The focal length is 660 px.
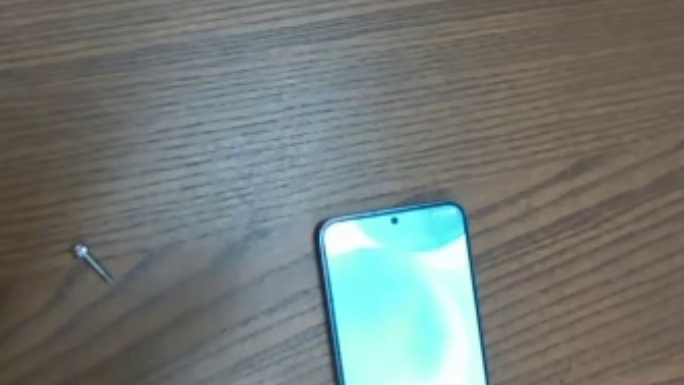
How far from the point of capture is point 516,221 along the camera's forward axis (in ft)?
1.138

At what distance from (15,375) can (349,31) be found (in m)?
0.218

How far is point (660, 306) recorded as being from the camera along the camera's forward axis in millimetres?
371

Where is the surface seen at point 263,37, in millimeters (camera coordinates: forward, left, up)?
(312, 37, 73)

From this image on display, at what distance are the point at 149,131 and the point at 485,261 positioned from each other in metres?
0.178

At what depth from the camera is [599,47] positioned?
14.37 inches

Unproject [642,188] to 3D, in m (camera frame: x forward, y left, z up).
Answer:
(0.370, -0.164, 0.002)

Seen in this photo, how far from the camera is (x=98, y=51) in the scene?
0.290 metres

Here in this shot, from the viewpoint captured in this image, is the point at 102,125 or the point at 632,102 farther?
the point at 632,102

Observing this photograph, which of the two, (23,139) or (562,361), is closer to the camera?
(23,139)

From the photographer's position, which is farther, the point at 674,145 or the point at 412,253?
the point at 674,145

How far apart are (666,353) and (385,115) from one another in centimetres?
20.7

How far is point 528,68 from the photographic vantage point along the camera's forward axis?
13.85 inches

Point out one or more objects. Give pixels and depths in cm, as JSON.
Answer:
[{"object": "table", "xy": [167, 176], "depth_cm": 29.7}]

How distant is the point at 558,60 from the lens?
0.357 metres

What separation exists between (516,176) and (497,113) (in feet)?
0.112

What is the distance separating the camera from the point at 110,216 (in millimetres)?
289

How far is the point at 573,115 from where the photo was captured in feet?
1.176
